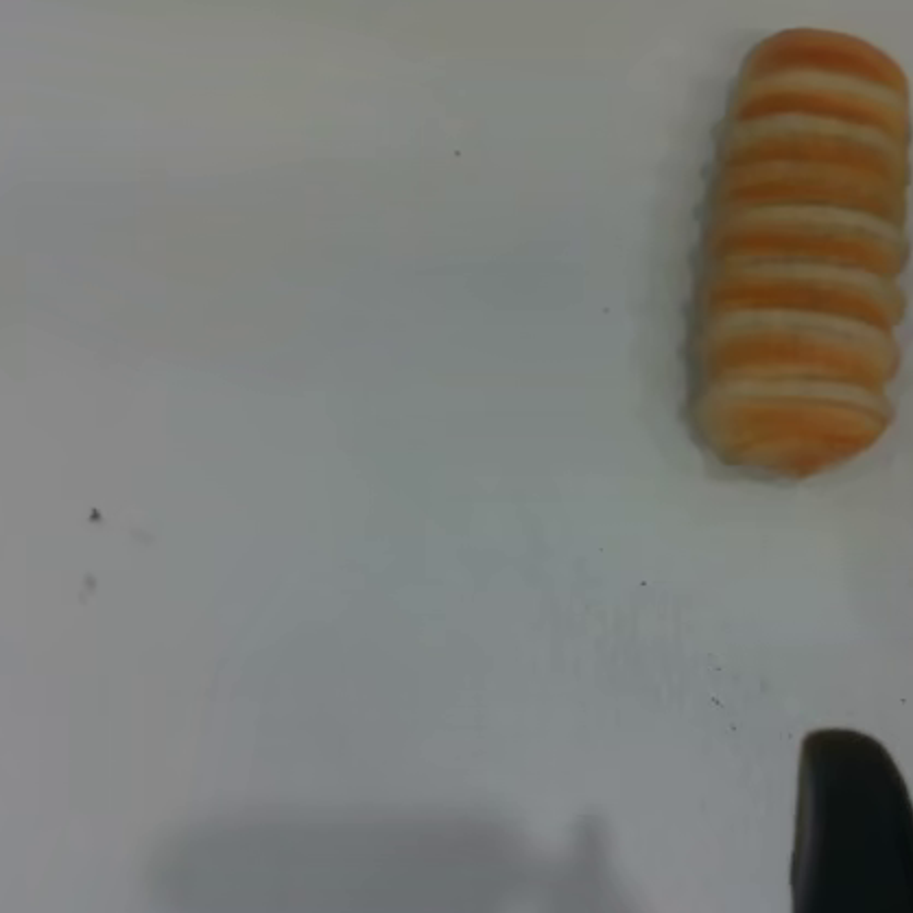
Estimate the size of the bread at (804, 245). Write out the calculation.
True size ~ 14.6 cm
Edge pixels: (779, 474), (828, 31)
Size in the image = sqrt((828 - 779)**2 + (474 - 31)**2) = 446 px
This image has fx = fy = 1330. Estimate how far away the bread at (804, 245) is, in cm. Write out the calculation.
Distance from the camera = focal length * true size / size in the image = 1330 * 14.6 / 446 = 43.5 cm
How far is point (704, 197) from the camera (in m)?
0.45
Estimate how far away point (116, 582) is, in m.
0.39
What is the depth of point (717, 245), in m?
0.42
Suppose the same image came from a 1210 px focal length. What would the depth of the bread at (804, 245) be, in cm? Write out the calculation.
Distance from the camera = focal length * true size / size in the image = 1210 * 14.6 / 446 = 39.6 cm
